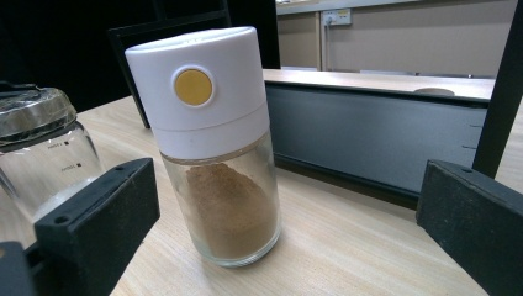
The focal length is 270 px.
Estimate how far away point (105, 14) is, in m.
1.142
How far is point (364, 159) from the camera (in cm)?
23.9
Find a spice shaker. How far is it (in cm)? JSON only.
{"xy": [196, 70], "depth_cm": 9.9}
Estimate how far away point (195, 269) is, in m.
0.168
